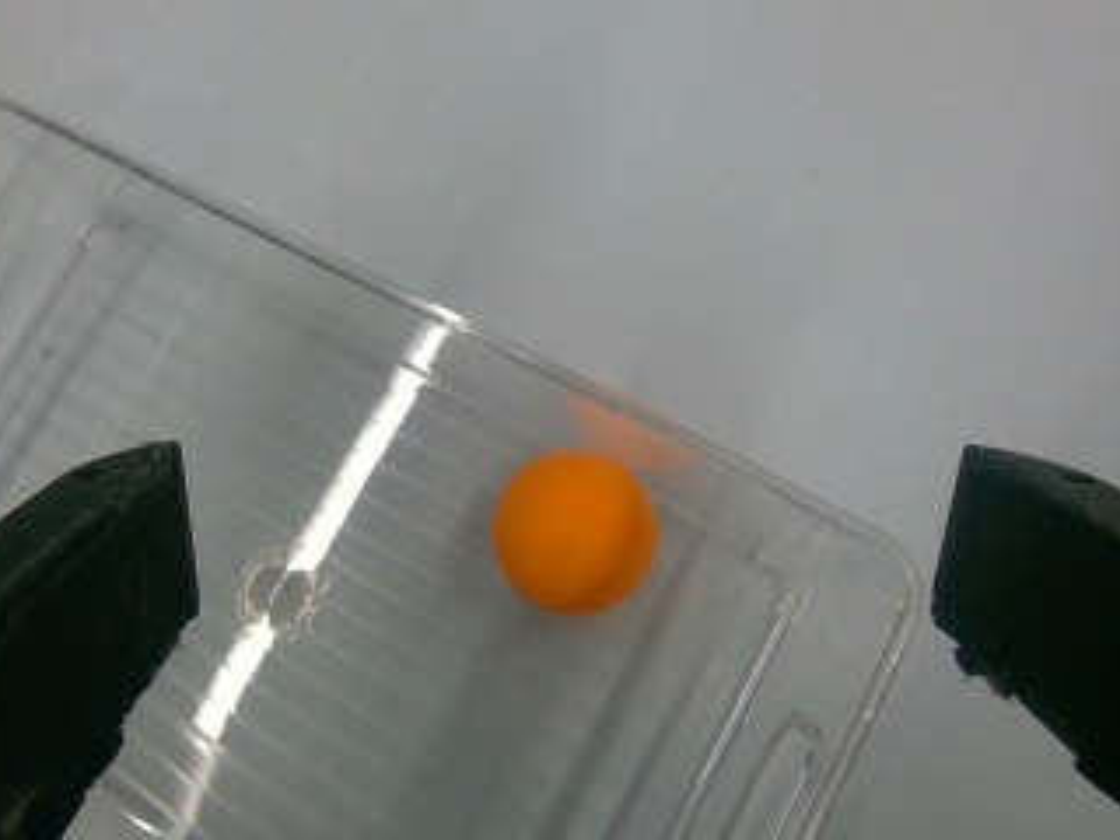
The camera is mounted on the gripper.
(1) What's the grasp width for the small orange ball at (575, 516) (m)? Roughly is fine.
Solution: 0.04m
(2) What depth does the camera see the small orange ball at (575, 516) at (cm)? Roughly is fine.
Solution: 17cm
